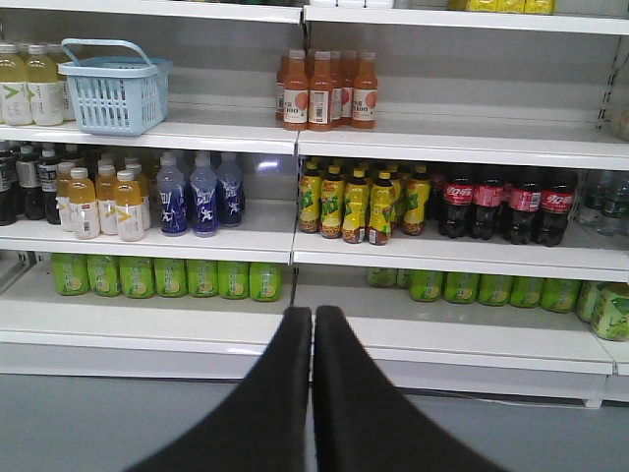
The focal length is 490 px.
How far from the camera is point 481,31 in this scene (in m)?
1.384

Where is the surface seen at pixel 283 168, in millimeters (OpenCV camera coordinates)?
(-91, -173, 1577)

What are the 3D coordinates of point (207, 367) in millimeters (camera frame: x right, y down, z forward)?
(-295, 415, 1395)

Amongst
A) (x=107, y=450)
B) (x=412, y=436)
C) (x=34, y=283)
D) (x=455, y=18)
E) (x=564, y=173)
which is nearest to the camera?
(x=412, y=436)

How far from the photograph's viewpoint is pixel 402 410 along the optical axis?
7.4cm

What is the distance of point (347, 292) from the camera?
158.5 cm

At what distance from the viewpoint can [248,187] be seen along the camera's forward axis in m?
1.608

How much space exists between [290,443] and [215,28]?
149.2 centimetres

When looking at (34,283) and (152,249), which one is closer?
(152,249)

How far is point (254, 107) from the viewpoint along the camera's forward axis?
1.489 m

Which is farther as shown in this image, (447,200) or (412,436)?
(447,200)

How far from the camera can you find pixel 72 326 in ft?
4.486

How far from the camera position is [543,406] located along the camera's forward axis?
4.588 ft

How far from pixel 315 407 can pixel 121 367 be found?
1.451 meters

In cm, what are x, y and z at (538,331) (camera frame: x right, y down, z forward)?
(66.4, 32.2, 143.7)

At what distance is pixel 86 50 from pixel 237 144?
51.3 cm

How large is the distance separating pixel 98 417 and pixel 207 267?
0.484 m

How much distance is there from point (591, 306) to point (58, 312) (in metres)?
1.560

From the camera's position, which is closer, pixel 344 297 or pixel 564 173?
pixel 564 173

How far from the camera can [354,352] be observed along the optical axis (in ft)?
0.307

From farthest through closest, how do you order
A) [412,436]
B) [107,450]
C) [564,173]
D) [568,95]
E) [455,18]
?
[568,95] → [564,173] → [107,450] → [455,18] → [412,436]

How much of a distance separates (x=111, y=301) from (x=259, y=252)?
53.3cm

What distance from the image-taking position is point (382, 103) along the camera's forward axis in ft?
4.853
